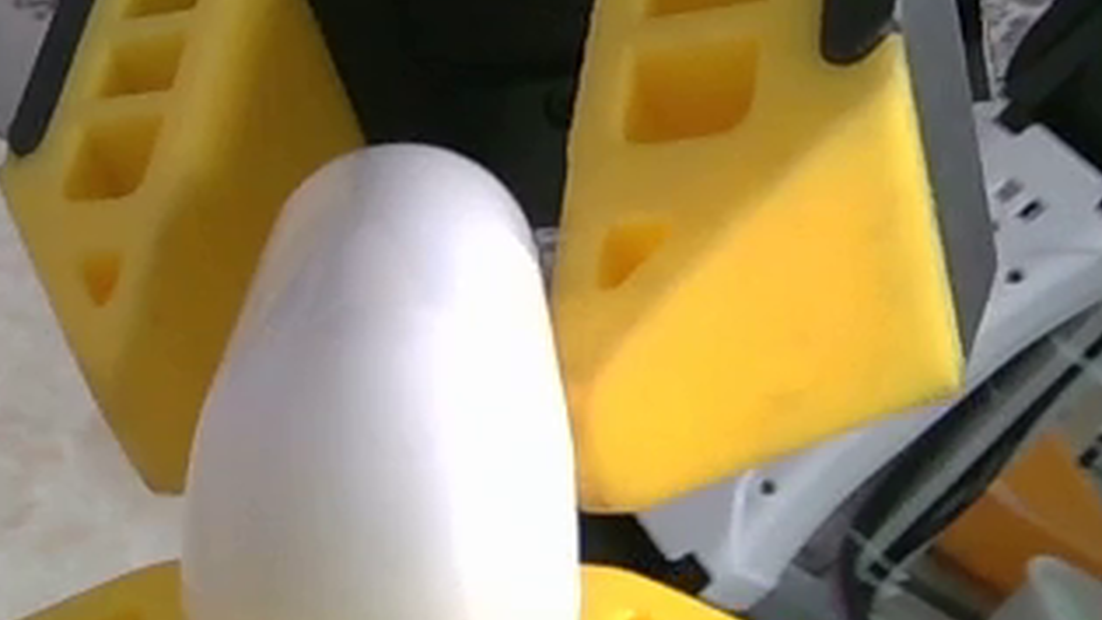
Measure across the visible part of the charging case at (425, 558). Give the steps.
True span ≈ 2.1 cm
Opposite edges: (183, 558), (575, 558)
Apparent span = 575 - 183 = 392 px
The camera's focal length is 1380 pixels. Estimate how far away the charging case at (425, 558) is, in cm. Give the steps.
Distance from the camera = focal length × true span / apparent span = 1380 × 2.1 / 392 = 7.4 cm
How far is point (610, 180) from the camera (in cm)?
10.9
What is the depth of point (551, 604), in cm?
7.1
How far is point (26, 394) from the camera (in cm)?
60.4
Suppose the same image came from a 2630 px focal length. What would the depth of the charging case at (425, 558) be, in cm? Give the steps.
Distance from the camera = focal length × true span / apparent span = 2630 × 2.1 / 392 = 14.1 cm
